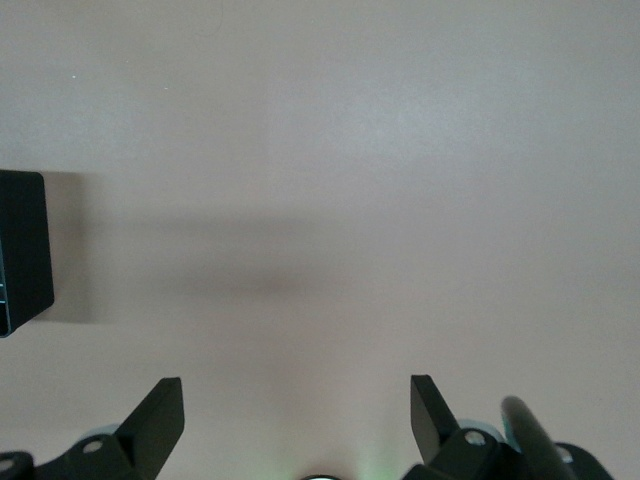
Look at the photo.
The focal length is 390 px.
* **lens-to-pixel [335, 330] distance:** 636 mm
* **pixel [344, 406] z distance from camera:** 664 mm
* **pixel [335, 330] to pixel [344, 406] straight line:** 141 mm
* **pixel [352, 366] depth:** 648 mm
